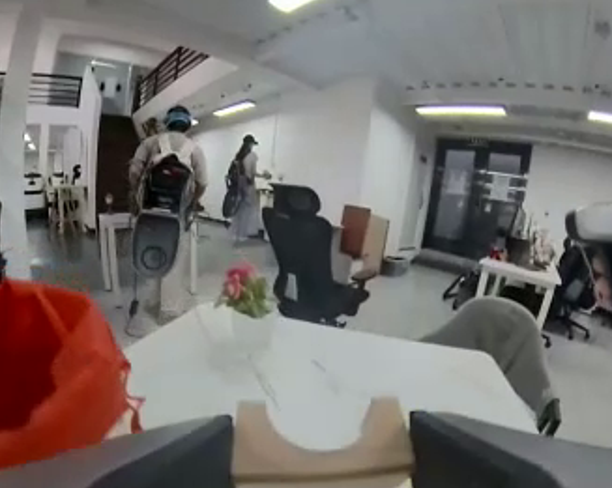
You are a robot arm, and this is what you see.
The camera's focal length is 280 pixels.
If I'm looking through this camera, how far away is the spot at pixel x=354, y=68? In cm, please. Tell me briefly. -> Seen from the camera, the spot at pixel x=354, y=68 lies at a depth of 355.2 centimeters.
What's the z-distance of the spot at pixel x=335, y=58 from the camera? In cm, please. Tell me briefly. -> The depth of the spot at pixel x=335, y=58 is 336.2 centimeters.
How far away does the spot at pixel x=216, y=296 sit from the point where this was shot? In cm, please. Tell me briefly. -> The distance from the camera to the spot at pixel x=216, y=296 is 273.6 centimeters.
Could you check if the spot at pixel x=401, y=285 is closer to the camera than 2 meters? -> no
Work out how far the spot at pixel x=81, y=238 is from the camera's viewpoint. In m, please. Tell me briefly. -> Relative to the camera, the spot at pixel x=81, y=238 sits at a depth of 3.908 meters.
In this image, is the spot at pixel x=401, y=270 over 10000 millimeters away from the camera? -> no
